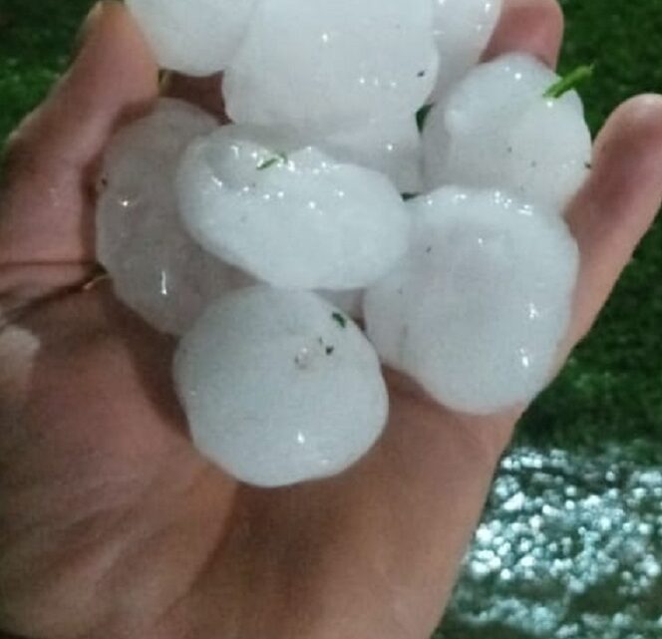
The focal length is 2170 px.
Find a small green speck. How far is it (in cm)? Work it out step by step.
Location: (569, 82)
Endpoints: (543, 97), (594, 66)
Size in pixels = √((594 − 543)² + (97 − 66)²) = 60 px
Actual size ≈ 1.0 cm
Depth = focal length × actual size ÷ size in pixels = 2170 × 1.0 ÷ 60 = 36.2 cm
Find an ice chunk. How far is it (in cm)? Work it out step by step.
Location: (155, 222)
Endpoints: (147, 117), (166, 332)
Size in pixels = √((166 − 147)² + (332 − 117)²) = 216 px
Actual size ≈ 3.7 cm
Depth = focal length × actual size ÷ size in pixels = 2170 × 3.7 ÷ 216 = 37.2 cm
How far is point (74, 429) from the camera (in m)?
0.365
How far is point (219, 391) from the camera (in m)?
0.352
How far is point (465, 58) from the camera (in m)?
0.392
